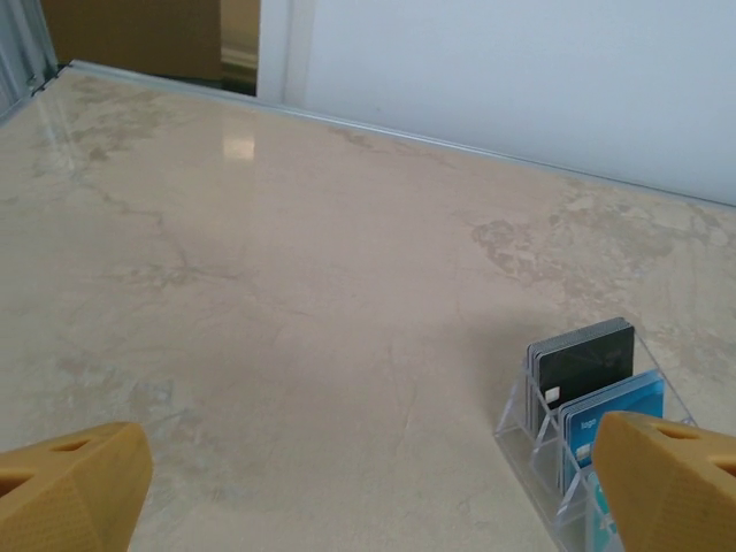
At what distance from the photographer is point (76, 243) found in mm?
339

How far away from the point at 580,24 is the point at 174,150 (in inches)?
18.92

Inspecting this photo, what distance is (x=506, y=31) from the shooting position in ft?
1.75

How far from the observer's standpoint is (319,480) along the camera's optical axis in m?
0.26

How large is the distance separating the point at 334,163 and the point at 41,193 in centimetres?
26.3

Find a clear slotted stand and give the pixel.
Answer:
[523, 413]

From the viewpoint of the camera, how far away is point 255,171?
17.29 inches

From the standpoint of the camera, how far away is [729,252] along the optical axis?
20.36 inches

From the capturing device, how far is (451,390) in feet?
1.05

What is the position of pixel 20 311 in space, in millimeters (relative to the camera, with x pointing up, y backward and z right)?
(-25, -294, -228)

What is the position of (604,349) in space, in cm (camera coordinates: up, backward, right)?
(-4.9, -28.5, 15.4)

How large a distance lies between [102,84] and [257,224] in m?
0.27

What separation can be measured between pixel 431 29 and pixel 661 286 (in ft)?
1.28

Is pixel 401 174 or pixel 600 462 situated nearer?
pixel 600 462

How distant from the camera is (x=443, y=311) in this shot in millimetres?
369

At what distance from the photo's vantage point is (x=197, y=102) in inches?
19.67

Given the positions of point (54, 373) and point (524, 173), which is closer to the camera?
point (54, 373)
